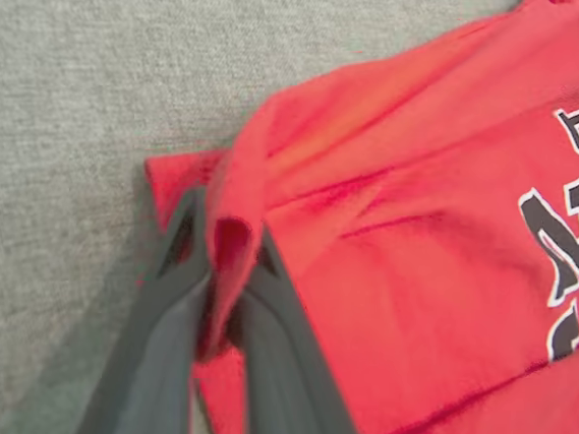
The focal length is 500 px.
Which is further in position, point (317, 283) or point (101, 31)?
point (317, 283)

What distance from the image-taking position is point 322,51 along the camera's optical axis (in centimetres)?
15.4

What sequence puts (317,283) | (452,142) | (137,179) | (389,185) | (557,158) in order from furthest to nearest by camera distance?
(557,158)
(452,142)
(389,185)
(317,283)
(137,179)

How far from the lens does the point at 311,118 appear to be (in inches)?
5.53

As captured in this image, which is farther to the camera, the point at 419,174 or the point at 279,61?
the point at 419,174

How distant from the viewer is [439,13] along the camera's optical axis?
209 millimetres

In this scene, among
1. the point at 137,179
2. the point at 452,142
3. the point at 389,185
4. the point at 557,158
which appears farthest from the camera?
the point at 557,158

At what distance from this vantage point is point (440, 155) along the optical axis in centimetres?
17.9

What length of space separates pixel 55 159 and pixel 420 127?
11.9 centimetres

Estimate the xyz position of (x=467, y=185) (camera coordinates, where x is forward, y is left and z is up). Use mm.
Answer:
(182, -60, 11)

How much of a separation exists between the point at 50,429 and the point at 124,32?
0.09 meters

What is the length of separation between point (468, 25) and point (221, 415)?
0.18 meters

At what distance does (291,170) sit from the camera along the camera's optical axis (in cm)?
13.3

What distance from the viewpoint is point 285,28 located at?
5.77 inches

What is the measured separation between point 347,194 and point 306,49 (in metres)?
0.05

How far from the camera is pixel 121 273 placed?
0.10 metres

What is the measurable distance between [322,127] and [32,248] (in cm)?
8.6

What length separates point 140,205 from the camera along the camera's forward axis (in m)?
0.10

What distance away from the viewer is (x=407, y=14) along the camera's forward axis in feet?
0.63

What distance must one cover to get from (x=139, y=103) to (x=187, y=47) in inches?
0.90

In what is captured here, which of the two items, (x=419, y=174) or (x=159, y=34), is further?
(x=419, y=174)

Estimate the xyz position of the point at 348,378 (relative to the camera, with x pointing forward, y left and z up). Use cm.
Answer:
(13.4, -1.4, -4.1)

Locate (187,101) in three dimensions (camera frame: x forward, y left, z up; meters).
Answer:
(0.118, 0.025, 0.029)
